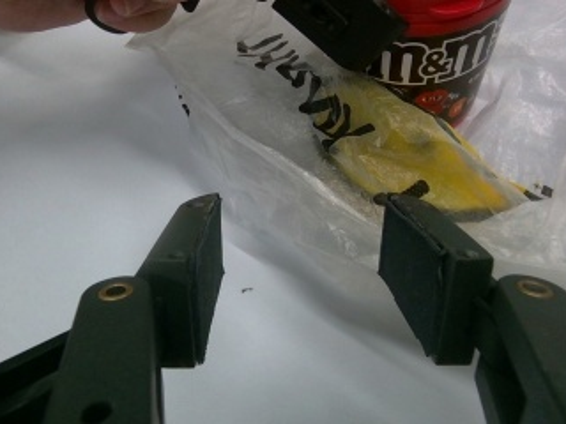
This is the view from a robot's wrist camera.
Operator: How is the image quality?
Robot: Slightly soft and grainy, but clear enough to make out.
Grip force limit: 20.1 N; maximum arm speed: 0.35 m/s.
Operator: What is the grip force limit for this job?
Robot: 20.1 N
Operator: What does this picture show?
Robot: Two dark gripper jaws are open over a white surface, with a see-through bag with black markings, something yellow, an M&M's container and part of a person's hand beyond them.
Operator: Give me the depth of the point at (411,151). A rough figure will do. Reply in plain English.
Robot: The depth is 132 millimeters.
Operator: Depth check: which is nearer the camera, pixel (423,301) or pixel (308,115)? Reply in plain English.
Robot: Pretty sure it's pixel (423,301).
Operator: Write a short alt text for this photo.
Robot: A dark two-jawed gripper faces a clear plastic bag and an M&M's container on a white surface.
